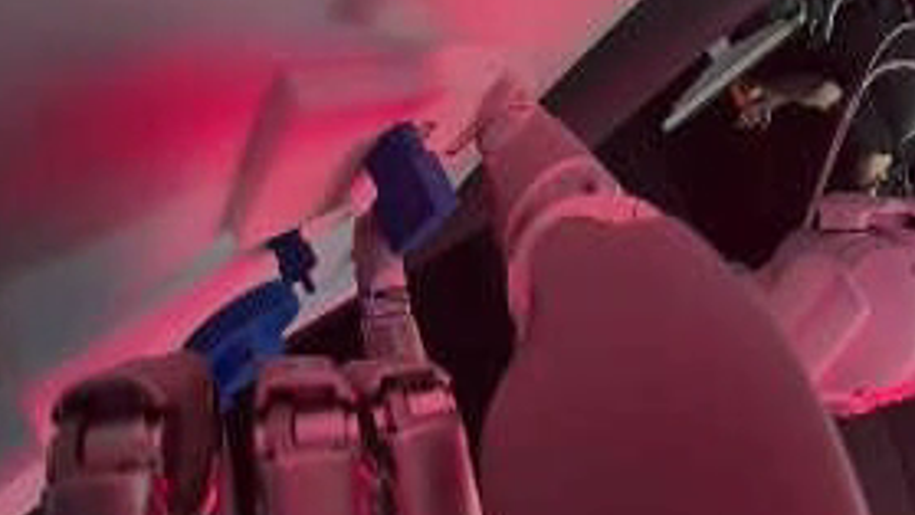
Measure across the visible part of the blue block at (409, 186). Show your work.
Physical size ~ 2.0 cm
Opposite edges: (375, 203), (440, 171)
Apparent size = sqrt((440 - 375)**2 + (203 - 171)**2) = 72 px
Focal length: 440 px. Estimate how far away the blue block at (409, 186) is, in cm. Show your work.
Distance from the camera = focal length * physical size / apparent size = 440 * 2.0 / 72 = 12.2 cm
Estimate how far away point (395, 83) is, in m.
0.103
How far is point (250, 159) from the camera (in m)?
0.093
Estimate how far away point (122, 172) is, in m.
0.065
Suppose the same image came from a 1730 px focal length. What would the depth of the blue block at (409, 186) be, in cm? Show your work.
Distance from the camera = focal length * physical size / apparent size = 1730 * 2.0 / 72 = 48.1 cm
